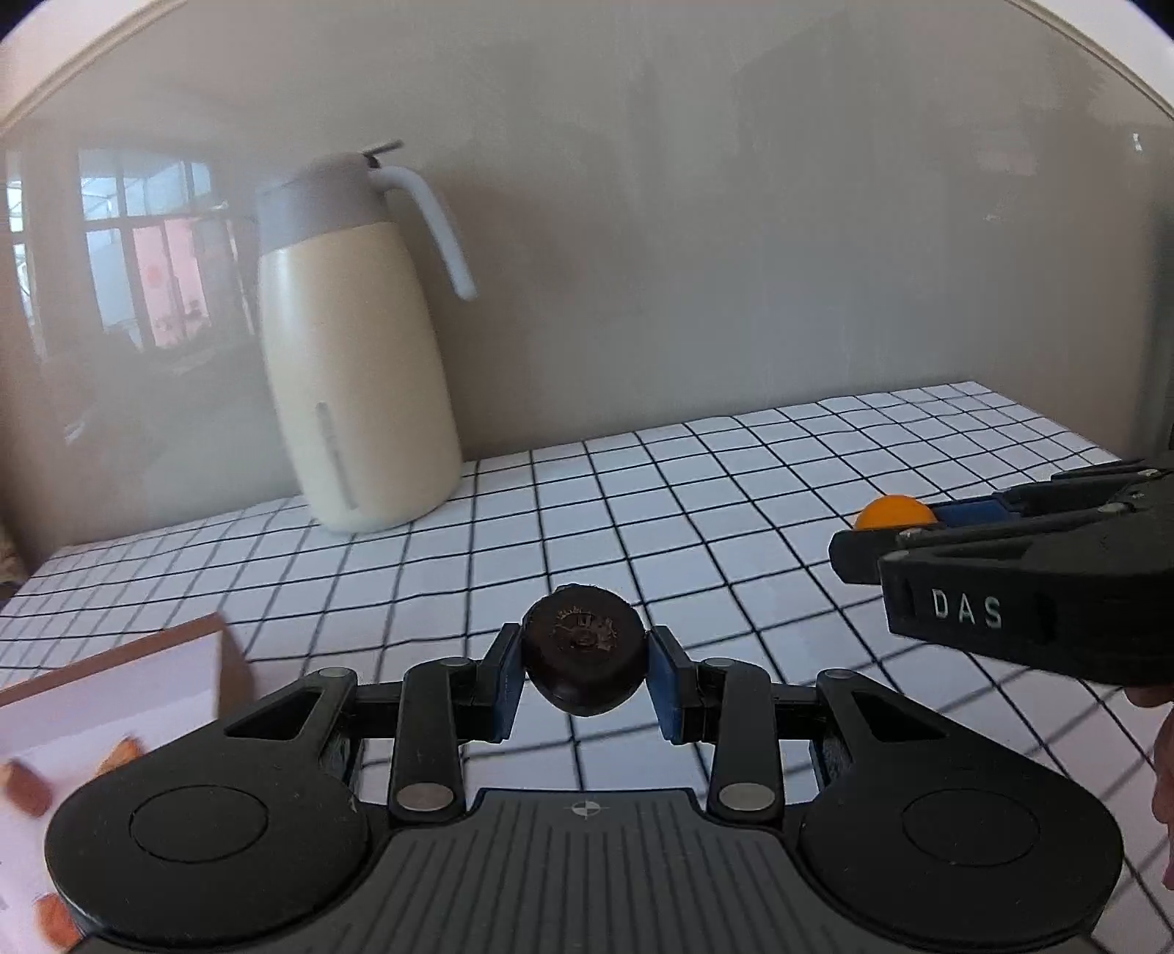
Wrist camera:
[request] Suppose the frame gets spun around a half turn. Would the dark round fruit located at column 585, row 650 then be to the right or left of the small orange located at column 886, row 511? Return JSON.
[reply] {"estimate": "right"}
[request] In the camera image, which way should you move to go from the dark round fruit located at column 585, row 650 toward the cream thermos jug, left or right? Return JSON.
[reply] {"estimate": "left"}
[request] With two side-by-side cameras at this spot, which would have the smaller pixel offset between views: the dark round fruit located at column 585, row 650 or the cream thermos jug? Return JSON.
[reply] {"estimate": "the cream thermos jug"}
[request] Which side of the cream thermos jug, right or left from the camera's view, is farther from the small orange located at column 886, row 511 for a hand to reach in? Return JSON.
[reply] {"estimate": "left"}
